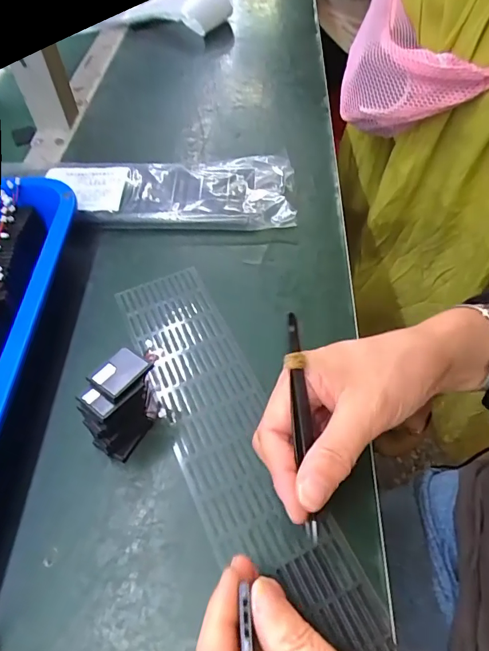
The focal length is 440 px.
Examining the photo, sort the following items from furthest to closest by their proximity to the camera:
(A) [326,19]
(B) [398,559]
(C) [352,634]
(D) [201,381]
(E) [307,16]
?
(A) [326,19], (E) [307,16], (B) [398,559], (D) [201,381], (C) [352,634]

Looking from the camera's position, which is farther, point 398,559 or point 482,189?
point 482,189

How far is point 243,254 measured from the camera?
0.391 m

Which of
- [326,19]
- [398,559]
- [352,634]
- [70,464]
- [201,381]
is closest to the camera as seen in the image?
[352,634]

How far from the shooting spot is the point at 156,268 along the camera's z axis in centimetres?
38.7

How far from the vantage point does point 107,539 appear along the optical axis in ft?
0.853

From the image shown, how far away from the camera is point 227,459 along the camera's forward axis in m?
0.285

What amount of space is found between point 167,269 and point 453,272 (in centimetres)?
38.6

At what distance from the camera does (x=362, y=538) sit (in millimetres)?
255

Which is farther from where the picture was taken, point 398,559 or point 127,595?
point 398,559

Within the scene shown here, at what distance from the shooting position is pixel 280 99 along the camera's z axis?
533mm

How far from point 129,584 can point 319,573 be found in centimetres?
10.6

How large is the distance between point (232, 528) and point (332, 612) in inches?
2.68

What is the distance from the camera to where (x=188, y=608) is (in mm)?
238

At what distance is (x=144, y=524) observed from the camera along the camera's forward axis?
0.264 metres

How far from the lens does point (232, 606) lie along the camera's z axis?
0.185 metres

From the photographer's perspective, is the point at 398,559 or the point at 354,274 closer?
the point at 398,559

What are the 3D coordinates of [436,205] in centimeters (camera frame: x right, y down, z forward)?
(22.6, -14.1, 52.2)

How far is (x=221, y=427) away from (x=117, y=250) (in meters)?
0.197

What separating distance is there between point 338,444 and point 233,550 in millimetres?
94

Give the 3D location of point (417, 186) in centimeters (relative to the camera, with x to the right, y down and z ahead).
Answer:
(20.0, -16.1, 51.2)

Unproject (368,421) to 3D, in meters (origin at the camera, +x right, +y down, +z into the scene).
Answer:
(0.063, 0.049, 0.226)

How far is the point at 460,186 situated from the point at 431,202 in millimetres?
44
